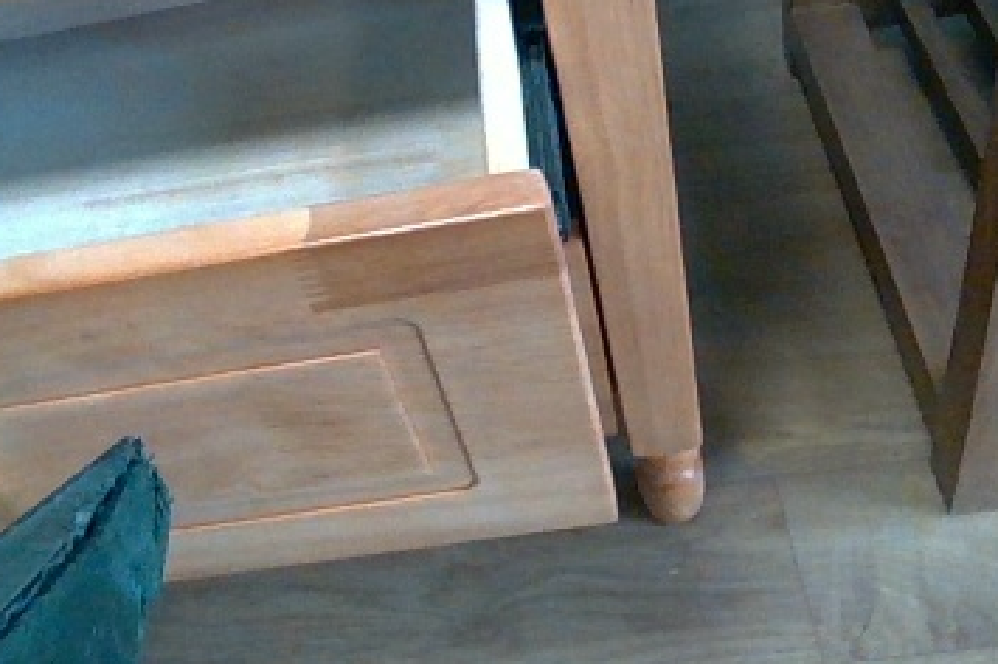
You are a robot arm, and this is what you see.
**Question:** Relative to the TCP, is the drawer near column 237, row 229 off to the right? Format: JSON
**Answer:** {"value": false}

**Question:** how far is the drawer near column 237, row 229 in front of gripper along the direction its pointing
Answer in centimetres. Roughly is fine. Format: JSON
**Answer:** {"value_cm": 15}

